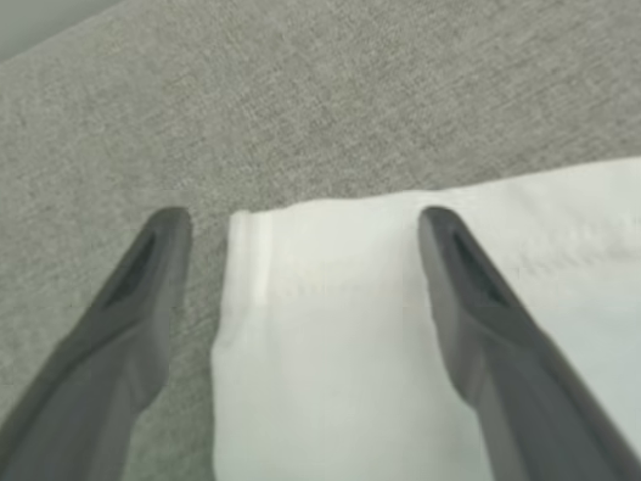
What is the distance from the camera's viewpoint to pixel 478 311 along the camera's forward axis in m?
0.08

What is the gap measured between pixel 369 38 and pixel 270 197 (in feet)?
0.16

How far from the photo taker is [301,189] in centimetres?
13.3

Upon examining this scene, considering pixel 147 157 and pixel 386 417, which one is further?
pixel 147 157

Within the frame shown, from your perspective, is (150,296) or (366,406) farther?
(366,406)

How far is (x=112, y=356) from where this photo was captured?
0.08m

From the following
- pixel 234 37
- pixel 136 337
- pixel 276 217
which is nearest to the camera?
pixel 136 337

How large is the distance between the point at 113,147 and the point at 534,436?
12.0 cm

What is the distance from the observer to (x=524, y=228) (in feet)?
0.39

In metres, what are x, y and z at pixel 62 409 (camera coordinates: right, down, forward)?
(-0.030, 0.020, 0.071)

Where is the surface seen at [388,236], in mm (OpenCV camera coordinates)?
(14, -1, 124)

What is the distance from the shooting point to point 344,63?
145mm

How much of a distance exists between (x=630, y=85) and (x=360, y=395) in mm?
89

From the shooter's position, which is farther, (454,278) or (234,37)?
(234,37)

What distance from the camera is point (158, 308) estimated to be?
0.09 metres

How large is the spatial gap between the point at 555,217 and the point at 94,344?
0.09 metres

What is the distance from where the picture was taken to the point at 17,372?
12.8 centimetres

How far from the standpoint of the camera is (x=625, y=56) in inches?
5.12

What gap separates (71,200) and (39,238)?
1.1 cm

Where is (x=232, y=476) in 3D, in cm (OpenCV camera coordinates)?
(-1.6, 4.2, 11.1)

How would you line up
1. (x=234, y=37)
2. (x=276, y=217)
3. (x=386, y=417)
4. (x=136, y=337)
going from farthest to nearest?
(x=234, y=37), (x=276, y=217), (x=386, y=417), (x=136, y=337)

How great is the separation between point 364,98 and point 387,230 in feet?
0.12

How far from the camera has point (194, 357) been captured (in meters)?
0.12
